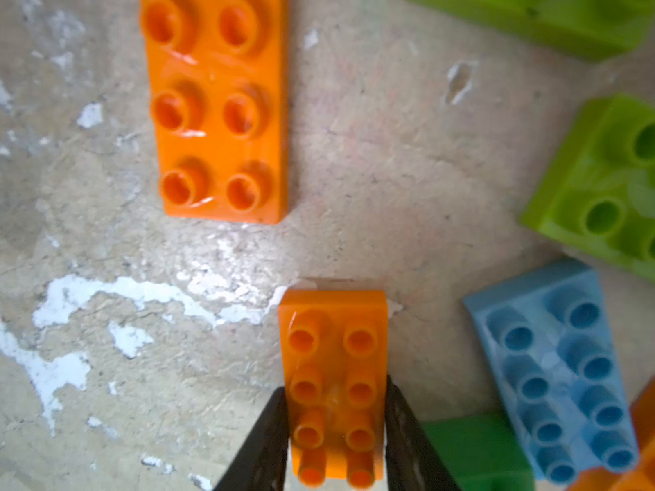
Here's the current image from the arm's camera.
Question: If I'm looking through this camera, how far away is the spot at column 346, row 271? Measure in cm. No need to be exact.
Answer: 8

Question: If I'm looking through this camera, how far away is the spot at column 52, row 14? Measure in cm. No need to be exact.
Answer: 7

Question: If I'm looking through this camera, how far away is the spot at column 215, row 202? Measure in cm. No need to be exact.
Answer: 7

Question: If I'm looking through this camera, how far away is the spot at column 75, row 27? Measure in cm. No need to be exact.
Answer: 7

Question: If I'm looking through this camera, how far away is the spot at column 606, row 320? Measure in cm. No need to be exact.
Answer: 7

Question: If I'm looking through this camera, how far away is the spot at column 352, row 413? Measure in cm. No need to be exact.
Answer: 9

